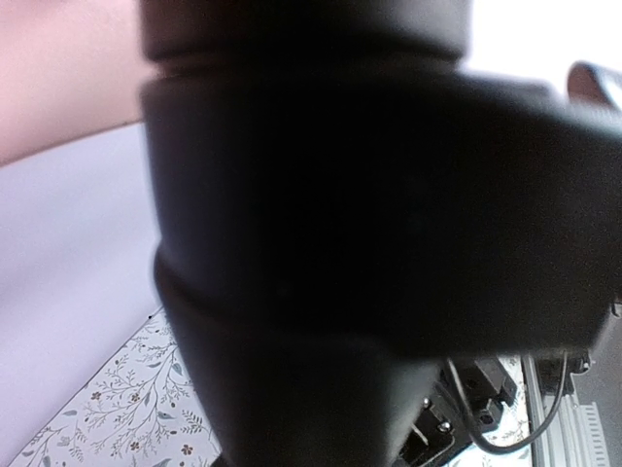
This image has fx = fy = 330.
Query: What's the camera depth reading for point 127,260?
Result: about 55.1 cm
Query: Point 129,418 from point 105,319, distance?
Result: about 18.8 cm
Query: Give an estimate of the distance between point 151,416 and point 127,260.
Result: about 28.4 cm
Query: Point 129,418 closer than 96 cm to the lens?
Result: yes
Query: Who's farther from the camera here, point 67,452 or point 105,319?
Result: point 105,319
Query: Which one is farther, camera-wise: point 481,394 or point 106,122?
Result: point 106,122
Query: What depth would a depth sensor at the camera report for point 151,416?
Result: about 40.8 cm
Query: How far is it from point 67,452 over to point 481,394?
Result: about 54.1 cm
